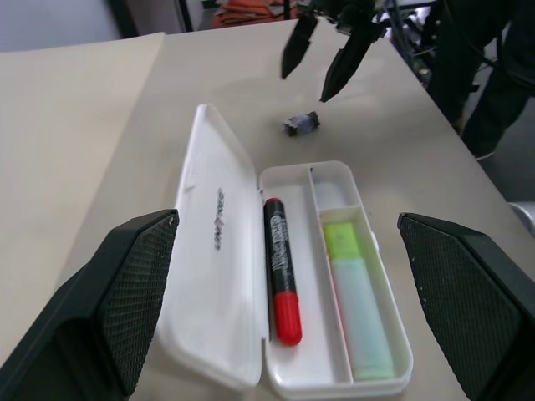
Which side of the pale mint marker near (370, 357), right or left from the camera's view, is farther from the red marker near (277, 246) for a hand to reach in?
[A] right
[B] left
A
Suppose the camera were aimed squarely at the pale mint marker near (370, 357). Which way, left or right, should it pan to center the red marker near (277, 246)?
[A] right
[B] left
B
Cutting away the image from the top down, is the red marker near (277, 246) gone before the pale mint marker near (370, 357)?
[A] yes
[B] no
A
